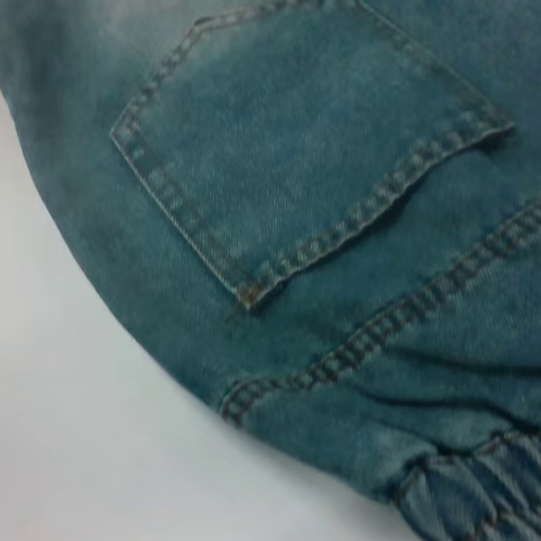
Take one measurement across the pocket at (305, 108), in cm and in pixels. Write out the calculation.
Actual size ≈ 12.7 cm
Opposite edges: (162, 209), (408, 36)
Apparent size = √((408 − 162)² + (209 − 36)²) = 301 px
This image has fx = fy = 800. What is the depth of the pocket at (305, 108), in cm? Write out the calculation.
Distance from the camera = focal length × actual size ÷ apparent size = 800 × 12.7 ÷ 301 = 33.8 cm
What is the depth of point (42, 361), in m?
0.307
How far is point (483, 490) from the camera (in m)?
0.236
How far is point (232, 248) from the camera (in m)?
0.302
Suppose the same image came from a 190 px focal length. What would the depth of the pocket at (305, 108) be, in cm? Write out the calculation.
Distance from the camera = focal length × actual size ÷ apparent size = 190 × 12.7 ÷ 301 = 8.0 cm
